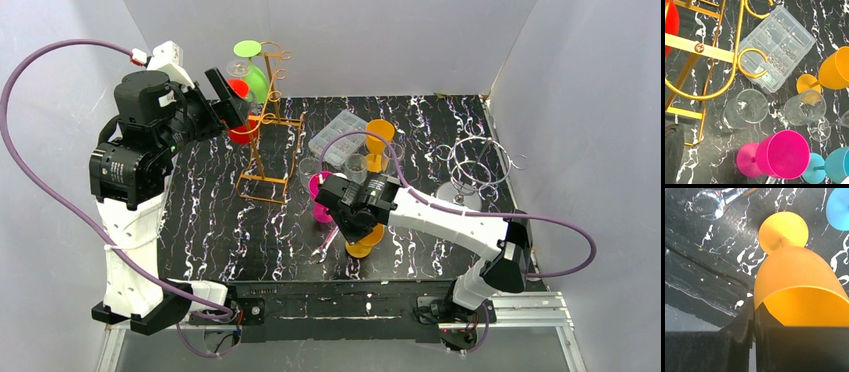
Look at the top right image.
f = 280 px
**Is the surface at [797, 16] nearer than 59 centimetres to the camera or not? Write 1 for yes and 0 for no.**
0

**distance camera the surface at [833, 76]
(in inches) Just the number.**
23.2

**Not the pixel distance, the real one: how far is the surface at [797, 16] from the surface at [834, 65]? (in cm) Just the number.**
27.1

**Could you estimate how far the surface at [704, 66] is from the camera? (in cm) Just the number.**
63.7

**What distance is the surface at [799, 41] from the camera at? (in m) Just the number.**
0.712

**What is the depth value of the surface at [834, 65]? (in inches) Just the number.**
22.4

